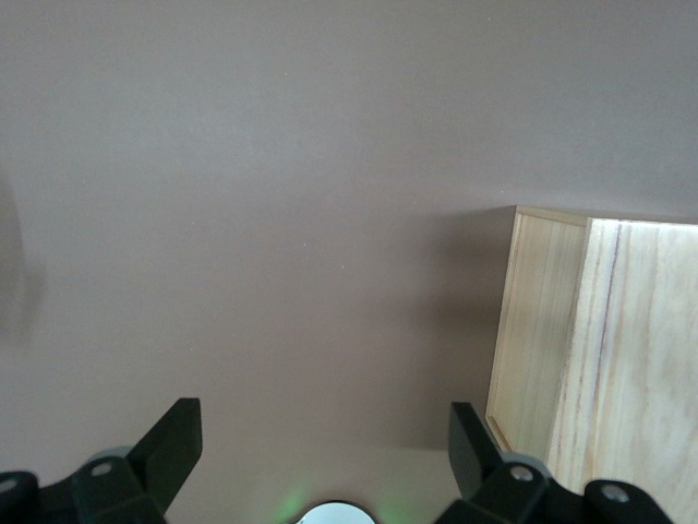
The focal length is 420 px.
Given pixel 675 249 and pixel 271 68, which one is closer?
pixel 675 249

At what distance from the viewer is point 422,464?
70.1 centimetres

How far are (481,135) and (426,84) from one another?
106 mm

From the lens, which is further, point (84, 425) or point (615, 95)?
point (84, 425)

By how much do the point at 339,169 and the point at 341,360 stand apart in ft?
0.968

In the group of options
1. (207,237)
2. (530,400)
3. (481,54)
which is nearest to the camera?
(530,400)

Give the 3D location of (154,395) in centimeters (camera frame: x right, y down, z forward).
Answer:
(-32.5, 21.1, 68.8)

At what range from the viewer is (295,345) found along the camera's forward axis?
667 millimetres

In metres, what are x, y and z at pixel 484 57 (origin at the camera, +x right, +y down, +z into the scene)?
(0.183, -0.290, 0.582)

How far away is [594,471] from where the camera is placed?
0.465 meters

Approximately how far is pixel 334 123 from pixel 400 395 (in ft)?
1.413

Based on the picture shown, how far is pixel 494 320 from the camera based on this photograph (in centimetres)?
65.2

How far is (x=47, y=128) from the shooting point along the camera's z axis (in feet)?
2.010

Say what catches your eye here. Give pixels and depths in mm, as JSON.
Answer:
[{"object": "box", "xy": [611, 361], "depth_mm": 439}]

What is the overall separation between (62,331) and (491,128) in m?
0.731

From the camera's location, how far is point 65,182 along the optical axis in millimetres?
627

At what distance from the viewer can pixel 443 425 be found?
0.687 metres

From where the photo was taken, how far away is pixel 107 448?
70.8 centimetres
